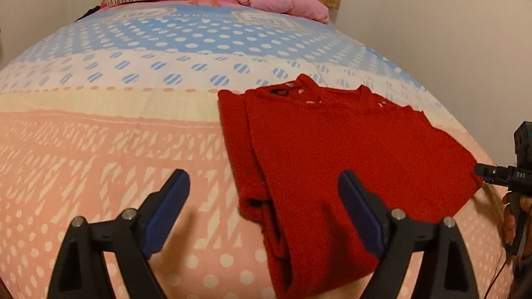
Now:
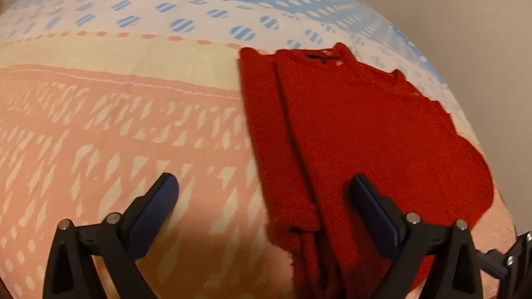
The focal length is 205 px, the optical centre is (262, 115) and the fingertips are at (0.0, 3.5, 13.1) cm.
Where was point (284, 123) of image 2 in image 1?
[250, 143]
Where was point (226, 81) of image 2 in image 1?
[209, 116]
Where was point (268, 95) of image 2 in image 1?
[240, 123]
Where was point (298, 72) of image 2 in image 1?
[260, 104]
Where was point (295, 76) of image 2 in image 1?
[257, 107]
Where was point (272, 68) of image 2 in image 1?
[242, 104]
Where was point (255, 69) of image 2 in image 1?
[229, 105]
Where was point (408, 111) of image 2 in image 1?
[374, 120]
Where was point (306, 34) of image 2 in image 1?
[273, 73]
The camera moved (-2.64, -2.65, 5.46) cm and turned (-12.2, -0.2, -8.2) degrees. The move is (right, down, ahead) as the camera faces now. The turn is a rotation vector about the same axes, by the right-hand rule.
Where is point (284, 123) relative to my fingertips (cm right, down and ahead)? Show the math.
Match in image 1: (250, 143)
Lens distortion: small
Corrected for the turn = (250, 143) rotated by (12.2, 0.2, 8.2) degrees = (250, 97)
Shift in x = 250 - 284 = -34 px
Pixels from centre = 250 - 262 = -12 px
Depth = (focal length * move right - pixels from centre * move ahead) / shift = (205 * (-2.64) - (-12) * 5.46) / (-34) = (-541.2 - (-65.52)) / (-34) = -475.68 / (-34) = 14.0 cm
Right of the camera = (x - centre x) * depth / focal length = (284 - 262) * 14.0 / 205 = 1.5 cm
Down from the camera = (y - centre y) * depth / focal length = (123 - 115) * 14.0 / 205 = 0.5 cm
Offset = (right, down, depth) - fingertips = (1.5, 0.5, 14.0) - (0.0, 3.5, 13.1) = (1.5, -3.0, 0.9) cm
Between the fingers? no
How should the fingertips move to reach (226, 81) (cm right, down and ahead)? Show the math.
Match in image 1: (209, 116)
Lens distortion: small
Corrected for the turn = (209, 116) rotated by (12.2, 0.2, 8.2) degrees = (212, 64)
Shift in y = 64 - 81 = -17 px
Pixels from centre = 64 - 115 = -51 px
Depth = (focal length * move down - pixels from centre * move ahead) / shift = (205 * (-2.65) - (-51) * 5.46) / (-17) = (-543.25 - (-278.46)) / (-17) = -264.79 / (-17) = 15.6 cm
Right of the camera = (x - centre x) * depth / focal length = (226 - 262) * 15.6 / 205 = -2.7 cm
Down from the camera = (y - centre y) * depth / focal length = (81 - 115) * 15.6 / 205 = -2.6 cm
Offset = (right, down, depth) - fingertips = (-2.7, -2.6, 15.6) - (0.0, 3.5, 13.1) = (-2.7, -6.1, 2.5) cm
Between the fingers? no
